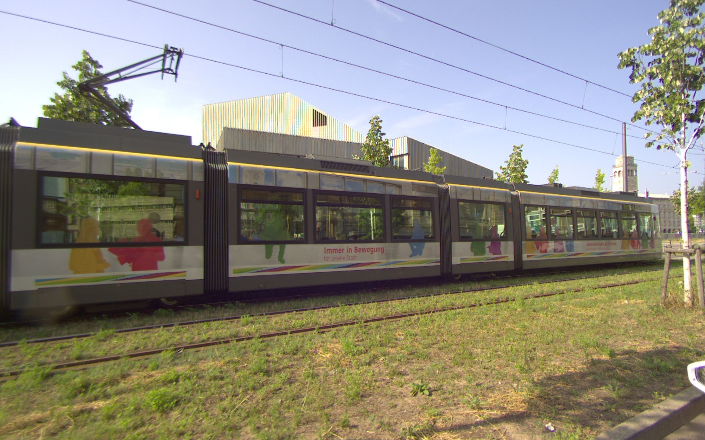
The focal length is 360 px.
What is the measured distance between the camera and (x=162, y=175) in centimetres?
713

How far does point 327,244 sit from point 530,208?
8.46m

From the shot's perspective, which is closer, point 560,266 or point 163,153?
point 163,153

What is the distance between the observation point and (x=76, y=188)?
6466mm

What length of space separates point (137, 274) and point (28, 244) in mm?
1679

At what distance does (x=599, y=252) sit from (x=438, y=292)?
417 inches

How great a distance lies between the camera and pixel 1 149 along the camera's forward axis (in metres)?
5.89

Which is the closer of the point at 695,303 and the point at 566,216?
the point at 695,303

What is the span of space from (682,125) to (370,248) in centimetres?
686

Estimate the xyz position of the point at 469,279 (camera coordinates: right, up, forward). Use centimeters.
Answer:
(354, -168, 1121)

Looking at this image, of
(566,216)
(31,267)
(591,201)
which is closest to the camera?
(31,267)

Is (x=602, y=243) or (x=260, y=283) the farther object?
(x=602, y=243)

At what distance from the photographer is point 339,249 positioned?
905 cm

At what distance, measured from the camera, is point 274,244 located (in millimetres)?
8216

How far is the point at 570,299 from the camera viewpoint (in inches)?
305

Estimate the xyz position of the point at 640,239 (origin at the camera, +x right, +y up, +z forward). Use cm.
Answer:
(1385, -77, 1752)

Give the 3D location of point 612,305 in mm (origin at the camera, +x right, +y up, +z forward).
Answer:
(5066, -1578, 7117)

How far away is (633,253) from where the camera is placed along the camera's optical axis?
17054mm

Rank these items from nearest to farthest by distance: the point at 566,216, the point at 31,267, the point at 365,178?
1. the point at 31,267
2. the point at 365,178
3. the point at 566,216

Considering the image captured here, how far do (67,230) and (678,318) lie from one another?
405 inches

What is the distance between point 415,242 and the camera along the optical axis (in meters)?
10.3

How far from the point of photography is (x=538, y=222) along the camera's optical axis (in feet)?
44.0

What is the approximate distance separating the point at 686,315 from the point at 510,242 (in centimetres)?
665
